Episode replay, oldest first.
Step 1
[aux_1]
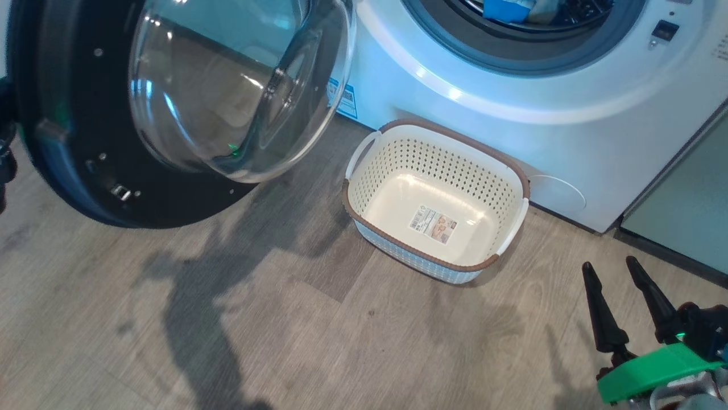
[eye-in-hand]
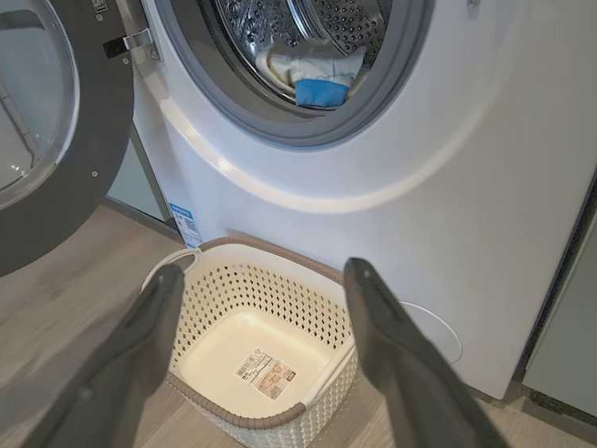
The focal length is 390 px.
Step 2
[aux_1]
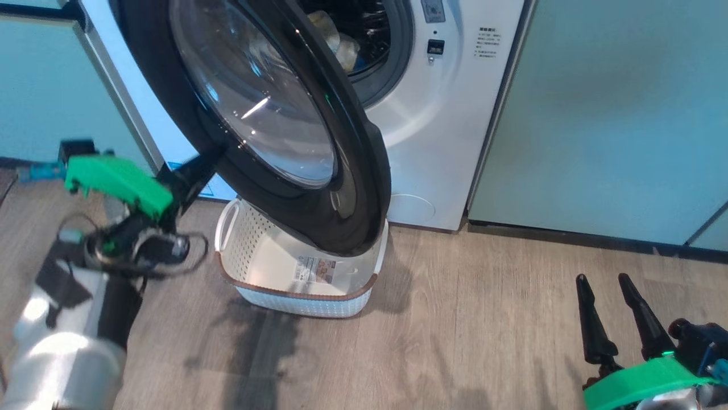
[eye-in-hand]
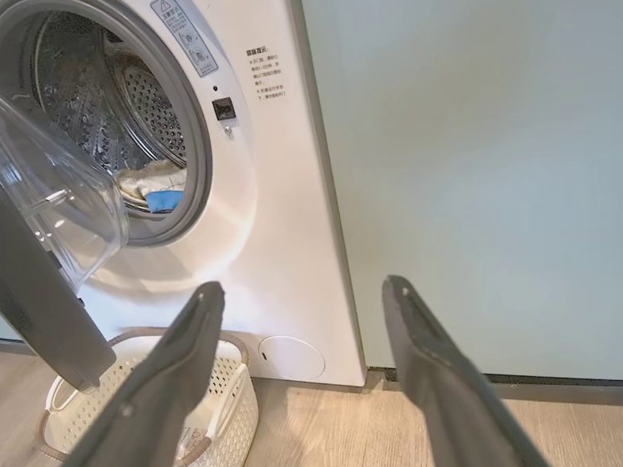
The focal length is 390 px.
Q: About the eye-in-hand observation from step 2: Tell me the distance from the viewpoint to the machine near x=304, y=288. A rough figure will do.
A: 51 cm or so.
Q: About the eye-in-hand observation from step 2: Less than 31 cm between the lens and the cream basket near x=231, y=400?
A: no
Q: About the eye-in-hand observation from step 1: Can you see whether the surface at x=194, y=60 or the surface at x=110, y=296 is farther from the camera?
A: It's the surface at x=110, y=296.
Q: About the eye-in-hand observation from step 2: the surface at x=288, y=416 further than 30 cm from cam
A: yes
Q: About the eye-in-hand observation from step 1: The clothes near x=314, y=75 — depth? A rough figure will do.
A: 49 cm.
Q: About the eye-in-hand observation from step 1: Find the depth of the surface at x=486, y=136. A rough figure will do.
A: Around 30 cm.
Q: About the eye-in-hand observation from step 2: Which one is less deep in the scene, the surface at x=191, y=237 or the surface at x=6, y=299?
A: the surface at x=6, y=299
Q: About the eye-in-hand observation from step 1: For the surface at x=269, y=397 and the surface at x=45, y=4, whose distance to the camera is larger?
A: The surface at x=269, y=397 is the farther one.
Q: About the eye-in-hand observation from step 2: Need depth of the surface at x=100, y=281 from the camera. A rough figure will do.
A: Roughly 62 cm from the viewpoint.
